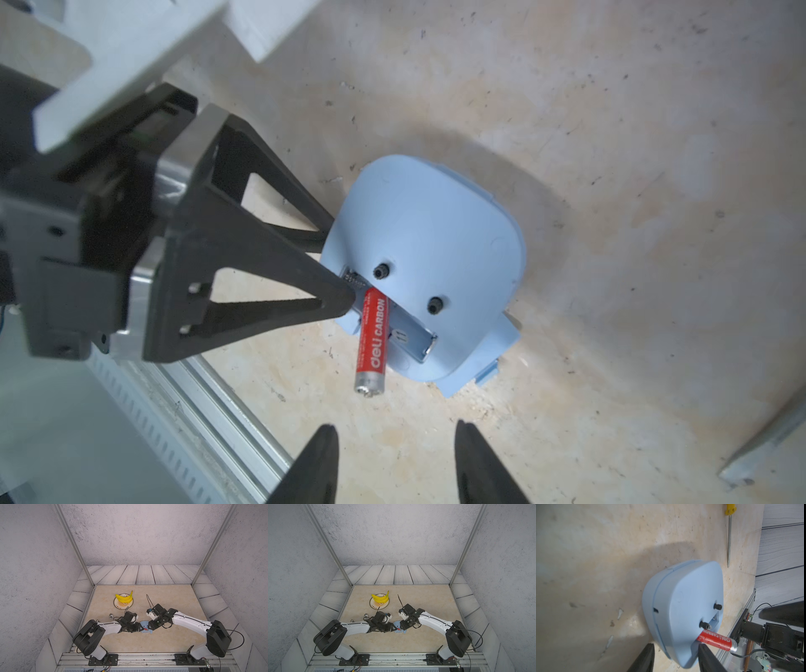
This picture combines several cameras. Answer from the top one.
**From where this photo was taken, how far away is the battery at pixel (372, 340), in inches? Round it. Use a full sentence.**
From the viewpoint of this photo, the battery at pixel (372, 340) is 5 in away.

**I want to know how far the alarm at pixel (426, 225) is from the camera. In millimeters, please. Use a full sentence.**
In camera coordinates, the alarm at pixel (426, 225) has a depth of 125 mm.

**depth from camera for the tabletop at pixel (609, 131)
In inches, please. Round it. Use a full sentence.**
Measured from the camera, the tabletop at pixel (609, 131) is 5 in away.

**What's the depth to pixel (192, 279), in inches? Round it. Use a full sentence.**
Pixel (192, 279) sits 3 in from the camera.

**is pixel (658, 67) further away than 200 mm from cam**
no

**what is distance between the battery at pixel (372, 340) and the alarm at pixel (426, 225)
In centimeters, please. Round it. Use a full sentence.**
The distance separating the battery at pixel (372, 340) and the alarm at pixel (426, 225) is roughly 5 cm.

